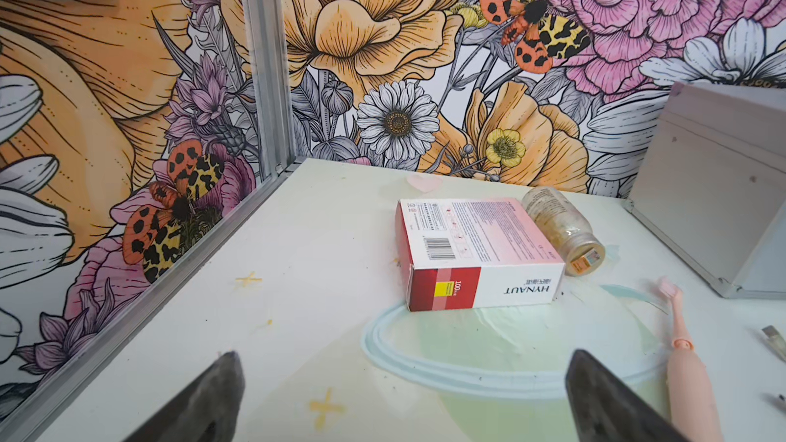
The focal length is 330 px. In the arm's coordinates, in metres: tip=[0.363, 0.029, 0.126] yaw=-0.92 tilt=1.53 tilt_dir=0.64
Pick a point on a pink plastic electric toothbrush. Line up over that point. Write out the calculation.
Pink plastic electric toothbrush: at (695, 418)
Spot straight below the gripper: below the image
Error right in the image ≈ 0.182 m
Error up in the image ≈ 0.050 m
Image right, in the arm's axes = (cos(yaw), sin(yaw)) = (cos(-0.92), sin(-0.92)) = (0.606, -0.796)
Image up, in the arm's axes = (-sin(yaw), cos(yaw)) = (0.796, 0.606)
Move = error right · image right + error up · image up = 0.182 · (0.606, -0.796) + 0.050 · (0.796, 0.606) = (0.150, -0.115) m
New position = tip + move = (0.363, 0.029) + (0.150, -0.115) = (0.513, -0.086) m
Distance to move = √(0.150² + (-0.115)²) = 0.189 m
Lined up before the move (within 0.02 m)? 0.189 ≥ 0.02, so no
